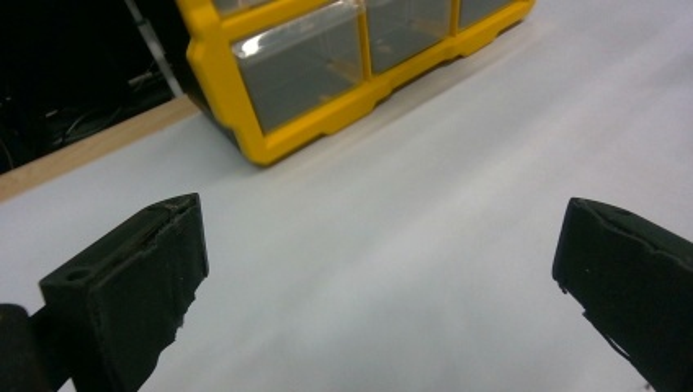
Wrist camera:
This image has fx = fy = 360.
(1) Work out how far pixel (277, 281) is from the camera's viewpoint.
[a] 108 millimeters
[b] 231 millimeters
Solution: [b]
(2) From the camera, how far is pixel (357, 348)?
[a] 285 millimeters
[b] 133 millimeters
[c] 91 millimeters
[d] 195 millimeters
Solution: [d]
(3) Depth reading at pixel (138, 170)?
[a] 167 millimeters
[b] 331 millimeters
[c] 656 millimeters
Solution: [b]
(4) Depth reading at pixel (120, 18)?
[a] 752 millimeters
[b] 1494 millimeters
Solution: [b]
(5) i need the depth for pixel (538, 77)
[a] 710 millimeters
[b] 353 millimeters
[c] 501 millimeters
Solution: [b]
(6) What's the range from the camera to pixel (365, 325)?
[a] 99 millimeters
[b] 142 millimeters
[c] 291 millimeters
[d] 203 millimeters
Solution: [d]
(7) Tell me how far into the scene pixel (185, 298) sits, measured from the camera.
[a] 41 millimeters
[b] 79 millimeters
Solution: [b]
